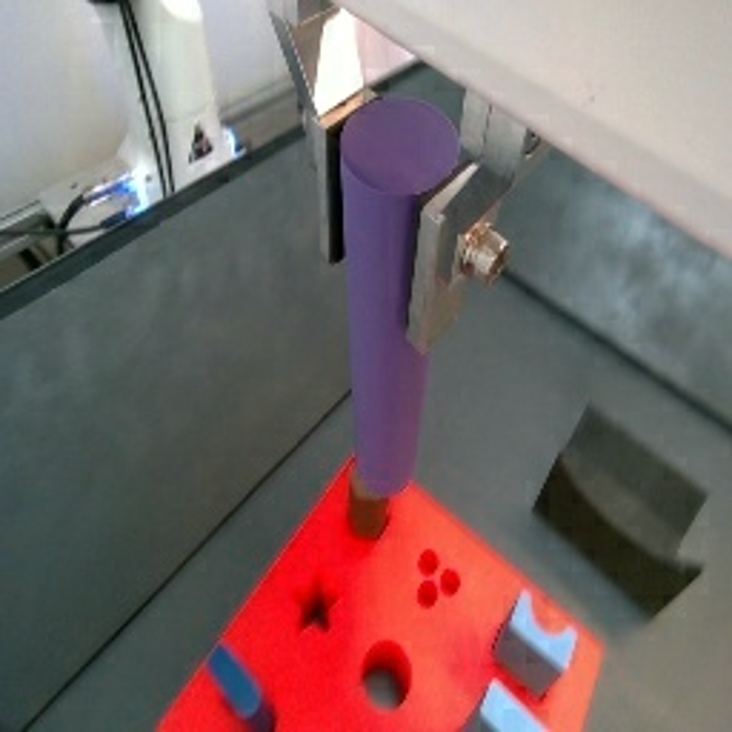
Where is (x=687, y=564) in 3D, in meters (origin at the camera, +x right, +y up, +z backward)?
(0.259, -0.115, -0.347)

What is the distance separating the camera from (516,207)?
2.048 ft

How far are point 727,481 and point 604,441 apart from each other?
0.138 meters

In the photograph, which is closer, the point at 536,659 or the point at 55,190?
the point at 536,659

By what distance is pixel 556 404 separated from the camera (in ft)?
1.698

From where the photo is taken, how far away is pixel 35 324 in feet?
1.129

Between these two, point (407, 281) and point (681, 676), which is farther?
point (681, 676)

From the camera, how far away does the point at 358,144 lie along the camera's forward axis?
0.399ft

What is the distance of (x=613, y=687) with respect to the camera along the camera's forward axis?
0.365 metres

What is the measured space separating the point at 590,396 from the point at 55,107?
34.28 inches

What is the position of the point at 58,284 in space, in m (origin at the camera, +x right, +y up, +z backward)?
(-0.238, 0.051, -0.354)

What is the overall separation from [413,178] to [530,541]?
38.4cm

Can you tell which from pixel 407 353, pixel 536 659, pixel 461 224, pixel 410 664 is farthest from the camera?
pixel 410 664

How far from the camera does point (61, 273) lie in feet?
1.171

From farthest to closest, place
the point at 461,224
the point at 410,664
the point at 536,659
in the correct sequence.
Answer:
1. the point at 410,664
2. the point at 536,659
3. the point at 461,224

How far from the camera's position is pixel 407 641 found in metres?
0.333

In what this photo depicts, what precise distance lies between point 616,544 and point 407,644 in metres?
0.200

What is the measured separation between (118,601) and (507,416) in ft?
1.340

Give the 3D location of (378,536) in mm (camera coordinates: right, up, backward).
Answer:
(18, -105, -374)

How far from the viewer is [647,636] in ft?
1.268

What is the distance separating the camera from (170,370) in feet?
1.319

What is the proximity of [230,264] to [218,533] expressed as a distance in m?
0.195

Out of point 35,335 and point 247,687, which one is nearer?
point 247,687
